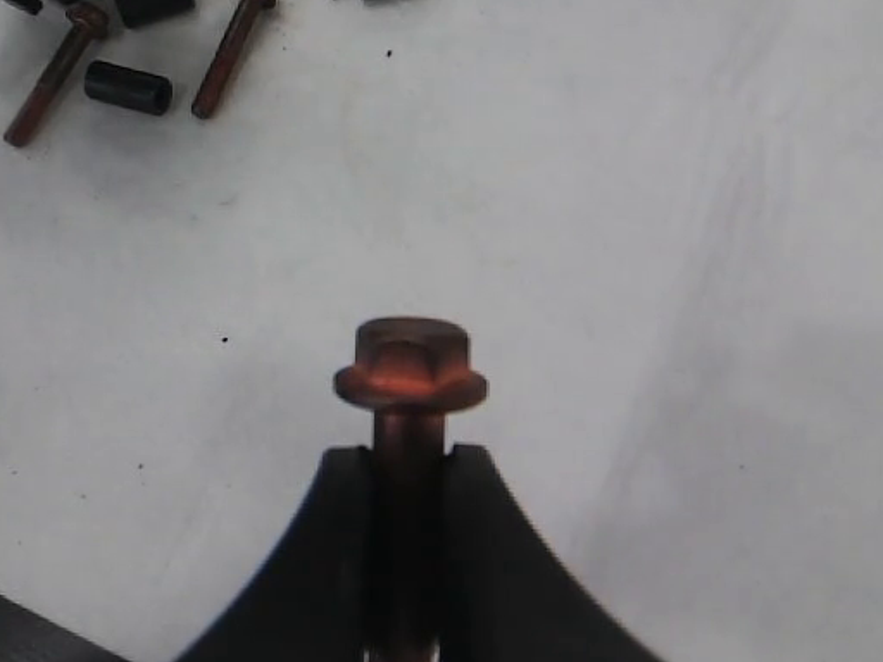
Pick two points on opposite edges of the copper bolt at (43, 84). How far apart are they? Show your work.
Real span ≈ 7.4 cm
Opposite edges: (5, 139), (97, 7)
Span in pixels = √((97 - 5)² + (139 - 7)²) = 161 px
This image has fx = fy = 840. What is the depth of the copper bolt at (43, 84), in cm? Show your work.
Depth = focal length × real span / span in pixels = 840 × 7.4 / 161 = 38.6 cm
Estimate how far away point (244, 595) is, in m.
0.074
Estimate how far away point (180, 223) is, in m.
0.371
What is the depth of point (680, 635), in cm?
30.7
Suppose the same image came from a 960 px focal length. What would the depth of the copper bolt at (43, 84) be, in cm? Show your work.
Depth = focal length × real span / span in pixels = 960 × 7.4 / 161 = 44.1 cm
